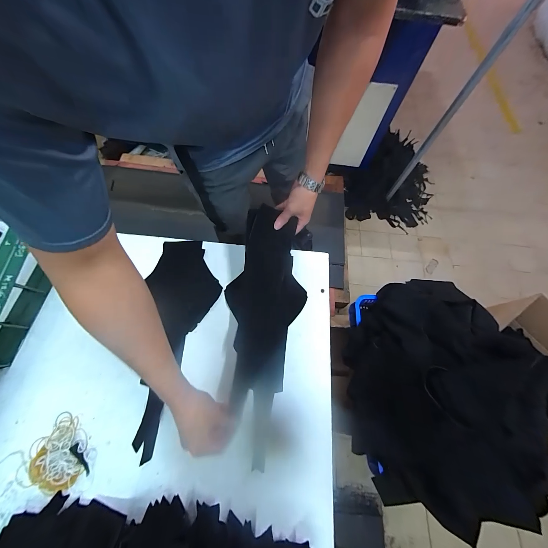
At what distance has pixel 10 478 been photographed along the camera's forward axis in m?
0.448

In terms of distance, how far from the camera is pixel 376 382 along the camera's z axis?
0.761 meters

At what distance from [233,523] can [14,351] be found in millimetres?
593

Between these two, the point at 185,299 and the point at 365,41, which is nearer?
the point at 365,41

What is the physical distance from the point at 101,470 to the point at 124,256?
45.0 cm

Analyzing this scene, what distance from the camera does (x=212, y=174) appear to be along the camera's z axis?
55.6 centimetres

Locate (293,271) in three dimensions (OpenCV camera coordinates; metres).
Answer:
(0.055, -0.007, 0.648)

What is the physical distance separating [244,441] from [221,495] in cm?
9.9

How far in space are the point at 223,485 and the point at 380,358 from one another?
56.6cm

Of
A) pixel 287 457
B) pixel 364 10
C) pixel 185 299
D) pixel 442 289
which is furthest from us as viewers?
pixel 442 289

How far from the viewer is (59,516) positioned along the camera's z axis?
42.3cm

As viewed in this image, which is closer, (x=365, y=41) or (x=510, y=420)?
(x=365, y=41)

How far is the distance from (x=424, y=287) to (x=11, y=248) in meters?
1.193

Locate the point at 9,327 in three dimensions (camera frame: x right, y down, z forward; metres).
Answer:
(-0.607, 0.123, 0.538)

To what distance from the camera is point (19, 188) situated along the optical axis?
18.9cm

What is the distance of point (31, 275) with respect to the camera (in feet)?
1.925

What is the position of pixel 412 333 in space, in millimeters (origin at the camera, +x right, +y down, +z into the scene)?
(420, 181, 712)

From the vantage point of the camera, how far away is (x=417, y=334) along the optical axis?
69.6cm

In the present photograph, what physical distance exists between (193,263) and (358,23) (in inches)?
21.52

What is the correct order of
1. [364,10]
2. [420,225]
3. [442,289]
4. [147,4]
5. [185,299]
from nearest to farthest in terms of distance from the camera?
[147,4] < [364,10] < [185,299] < [442,289] < [420,225]

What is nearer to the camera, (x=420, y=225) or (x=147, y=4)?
(x=147, y=4)

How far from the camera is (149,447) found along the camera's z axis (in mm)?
480

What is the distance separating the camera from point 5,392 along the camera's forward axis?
0.496 m
